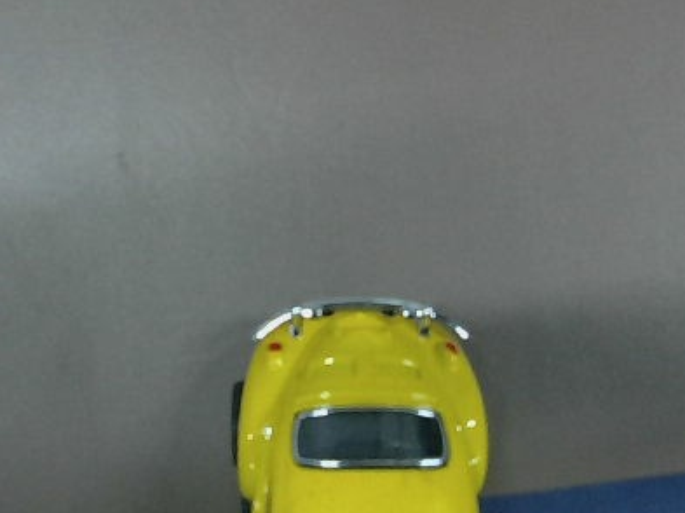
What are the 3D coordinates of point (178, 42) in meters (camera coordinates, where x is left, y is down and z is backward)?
(0.035, -0.045, -0.172)

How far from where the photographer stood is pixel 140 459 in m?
0.17

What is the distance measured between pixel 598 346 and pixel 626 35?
6.7 centimetres

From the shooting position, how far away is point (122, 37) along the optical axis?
17.1 centimetres

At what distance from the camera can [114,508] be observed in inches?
6.63

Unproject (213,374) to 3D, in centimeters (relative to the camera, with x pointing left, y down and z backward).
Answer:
(2.8, 2.5, -17.1)

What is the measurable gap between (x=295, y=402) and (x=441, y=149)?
0.07 meters

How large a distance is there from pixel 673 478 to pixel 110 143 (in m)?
0.14

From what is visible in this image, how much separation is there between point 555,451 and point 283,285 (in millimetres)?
70

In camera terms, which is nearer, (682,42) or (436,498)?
(436,498)

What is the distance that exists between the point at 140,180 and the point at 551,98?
0.09m

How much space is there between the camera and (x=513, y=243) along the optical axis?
0.582ft

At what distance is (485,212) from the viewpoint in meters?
0.18

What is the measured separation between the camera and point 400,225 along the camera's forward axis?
17.5cm

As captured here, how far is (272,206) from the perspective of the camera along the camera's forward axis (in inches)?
6.81

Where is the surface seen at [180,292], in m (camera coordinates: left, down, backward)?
(0.035, 0.008, -0.171)

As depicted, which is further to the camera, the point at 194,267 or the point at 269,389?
the point at 194,267

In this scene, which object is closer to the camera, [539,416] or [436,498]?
[436,498]

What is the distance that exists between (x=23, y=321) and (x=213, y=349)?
0.04 m

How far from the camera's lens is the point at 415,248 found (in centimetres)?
17.5

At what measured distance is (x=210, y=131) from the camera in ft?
0.56
